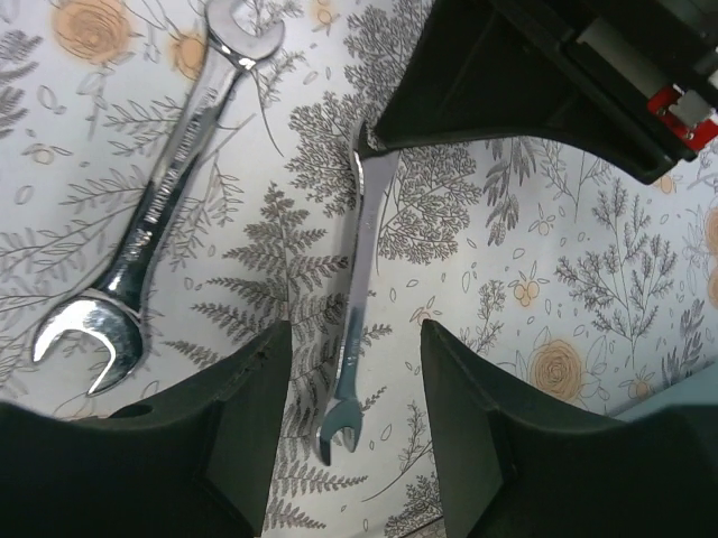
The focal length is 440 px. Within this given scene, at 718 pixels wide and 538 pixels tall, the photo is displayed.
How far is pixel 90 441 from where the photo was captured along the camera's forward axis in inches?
1.72

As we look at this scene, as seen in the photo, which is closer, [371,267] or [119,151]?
[119,151]

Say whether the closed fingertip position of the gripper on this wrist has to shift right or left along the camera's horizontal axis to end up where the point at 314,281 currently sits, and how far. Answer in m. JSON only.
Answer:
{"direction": "left", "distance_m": 0.019}

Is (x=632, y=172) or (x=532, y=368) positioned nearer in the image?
(x=632, y=172)

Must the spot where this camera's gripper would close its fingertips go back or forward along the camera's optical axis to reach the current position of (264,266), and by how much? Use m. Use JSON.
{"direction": "forward", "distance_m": 0.048}

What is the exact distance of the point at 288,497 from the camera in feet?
0.643

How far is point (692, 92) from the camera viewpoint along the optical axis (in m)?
0.117

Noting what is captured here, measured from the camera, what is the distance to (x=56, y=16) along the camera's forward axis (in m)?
0.173

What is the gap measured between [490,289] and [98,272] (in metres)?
0.188

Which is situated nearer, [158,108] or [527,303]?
[158,108]

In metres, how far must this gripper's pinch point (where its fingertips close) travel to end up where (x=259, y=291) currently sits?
0.065

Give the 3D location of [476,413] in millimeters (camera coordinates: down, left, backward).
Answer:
(25, -21, -78)

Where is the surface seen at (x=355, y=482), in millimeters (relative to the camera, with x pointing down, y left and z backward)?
(99, 2, -207)

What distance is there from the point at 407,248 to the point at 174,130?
0.393 feet

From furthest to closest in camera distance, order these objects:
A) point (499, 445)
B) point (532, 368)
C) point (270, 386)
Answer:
point (532, 368) > point (270, 386) > point (499, 445)

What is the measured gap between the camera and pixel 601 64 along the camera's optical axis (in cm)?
13.1

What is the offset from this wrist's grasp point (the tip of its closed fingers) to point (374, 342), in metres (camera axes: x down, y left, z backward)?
(0.014, -0.009, -0.065)

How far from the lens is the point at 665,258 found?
0.955 ft

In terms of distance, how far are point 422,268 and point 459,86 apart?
8.9 centimetres

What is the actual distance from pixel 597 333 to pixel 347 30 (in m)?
0.223

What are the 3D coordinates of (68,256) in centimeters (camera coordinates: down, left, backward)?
(-0.7, 11.3, -17.1)

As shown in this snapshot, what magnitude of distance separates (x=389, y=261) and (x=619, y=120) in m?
0.115

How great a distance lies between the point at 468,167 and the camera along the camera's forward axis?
0.784 feet

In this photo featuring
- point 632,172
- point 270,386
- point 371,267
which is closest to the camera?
point 270,386

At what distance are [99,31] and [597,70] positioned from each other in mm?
188

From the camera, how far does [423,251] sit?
226mm

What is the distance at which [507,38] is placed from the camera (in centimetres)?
15.3
